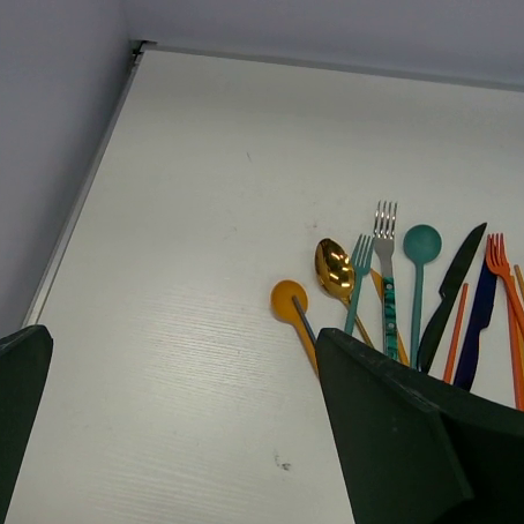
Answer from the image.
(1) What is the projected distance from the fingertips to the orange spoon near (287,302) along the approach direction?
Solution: 0.214 m
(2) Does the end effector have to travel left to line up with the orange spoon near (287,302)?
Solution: no
